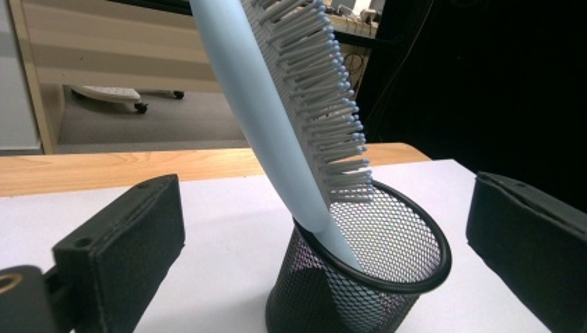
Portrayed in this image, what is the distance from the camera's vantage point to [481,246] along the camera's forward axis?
8.7 centimetres

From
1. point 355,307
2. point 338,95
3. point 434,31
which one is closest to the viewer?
point 338,95

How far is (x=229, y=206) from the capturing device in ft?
0.97

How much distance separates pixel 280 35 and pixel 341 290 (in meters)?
0.11

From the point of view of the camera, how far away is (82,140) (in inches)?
53.13

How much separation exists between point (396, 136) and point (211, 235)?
4.606ft

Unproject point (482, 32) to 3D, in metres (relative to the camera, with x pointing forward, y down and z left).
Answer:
(1.223, -0.548, -0.781)

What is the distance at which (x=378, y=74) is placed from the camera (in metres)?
1.35

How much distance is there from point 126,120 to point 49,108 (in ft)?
1.37

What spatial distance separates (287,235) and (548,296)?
0.737ft

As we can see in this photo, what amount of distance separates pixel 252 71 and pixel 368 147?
1.557ft

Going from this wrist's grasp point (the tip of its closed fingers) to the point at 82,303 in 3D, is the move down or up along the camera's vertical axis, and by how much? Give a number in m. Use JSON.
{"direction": "down", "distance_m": 0.019}

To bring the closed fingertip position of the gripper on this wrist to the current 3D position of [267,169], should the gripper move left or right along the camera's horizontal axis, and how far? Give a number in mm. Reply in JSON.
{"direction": "left", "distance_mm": 19}

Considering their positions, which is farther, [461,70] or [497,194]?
[461,70]

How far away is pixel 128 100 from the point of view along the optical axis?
1628mm

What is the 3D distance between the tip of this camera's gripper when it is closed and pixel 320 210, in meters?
0.01

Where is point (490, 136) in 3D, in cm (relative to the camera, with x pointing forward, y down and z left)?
(121.8, -11.9, -81.1)

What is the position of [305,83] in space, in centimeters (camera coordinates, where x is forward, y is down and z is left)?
(10.1, -2.8, -0.4)

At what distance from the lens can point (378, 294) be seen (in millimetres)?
136

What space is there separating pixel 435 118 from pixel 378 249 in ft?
4.65

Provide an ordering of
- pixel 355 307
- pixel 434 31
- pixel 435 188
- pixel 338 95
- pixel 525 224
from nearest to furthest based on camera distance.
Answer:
pixel 525 224
pixel 338 95
pixel 355 307
pixel 435 188
pixel 434 31

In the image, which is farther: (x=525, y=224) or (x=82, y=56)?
(x=82, y=56)

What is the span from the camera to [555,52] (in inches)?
39.40

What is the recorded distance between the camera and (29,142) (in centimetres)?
111.6

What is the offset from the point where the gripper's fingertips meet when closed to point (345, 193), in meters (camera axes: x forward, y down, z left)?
(0.015, 0.005, -0.012)

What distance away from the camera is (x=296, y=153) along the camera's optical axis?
0.10 m

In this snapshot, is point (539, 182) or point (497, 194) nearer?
point (497, 194)
